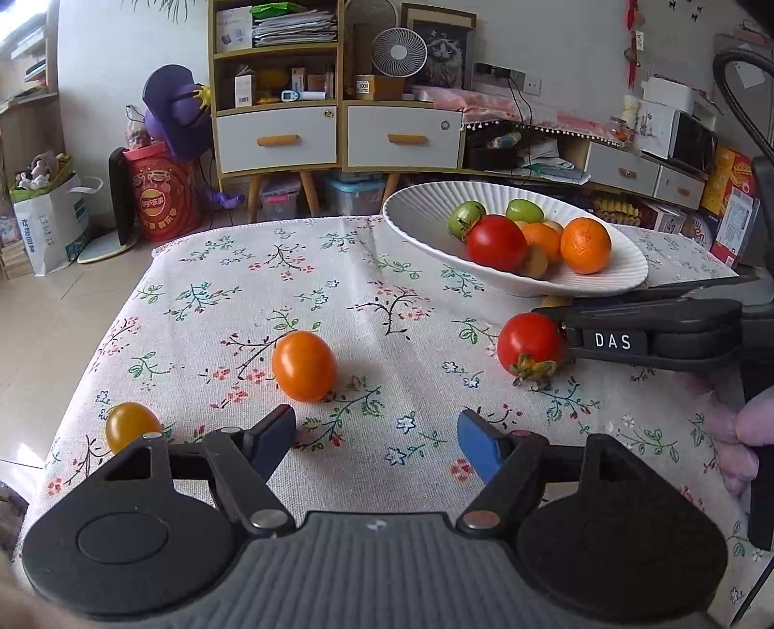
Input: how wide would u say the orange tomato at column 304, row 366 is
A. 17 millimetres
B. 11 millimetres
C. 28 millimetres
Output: C.
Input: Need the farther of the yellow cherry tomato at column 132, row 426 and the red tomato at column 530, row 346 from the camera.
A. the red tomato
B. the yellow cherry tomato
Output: A.
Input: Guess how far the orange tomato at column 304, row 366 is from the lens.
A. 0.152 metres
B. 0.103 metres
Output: A.
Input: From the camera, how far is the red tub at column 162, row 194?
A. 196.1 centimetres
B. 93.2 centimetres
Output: B.
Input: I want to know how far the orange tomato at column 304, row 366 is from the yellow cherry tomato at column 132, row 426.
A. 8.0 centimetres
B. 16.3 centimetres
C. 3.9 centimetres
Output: A.
